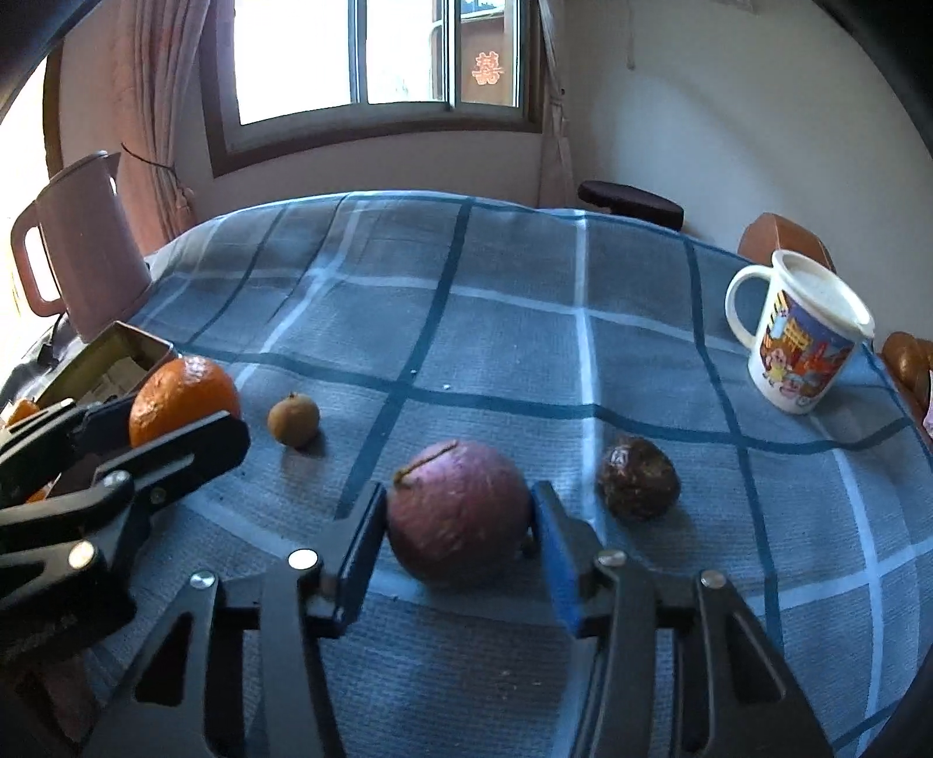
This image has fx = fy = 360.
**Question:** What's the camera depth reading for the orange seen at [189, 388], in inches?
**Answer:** From where the picture was taken, the orange seen at [189, 388] is about 4 inches away.

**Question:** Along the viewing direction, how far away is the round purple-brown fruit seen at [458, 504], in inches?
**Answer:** From the lens, the round purple-brown fruit seen at [458, 504] is about 4 inches away.

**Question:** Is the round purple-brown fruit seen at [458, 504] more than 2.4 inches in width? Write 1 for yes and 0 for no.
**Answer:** 0

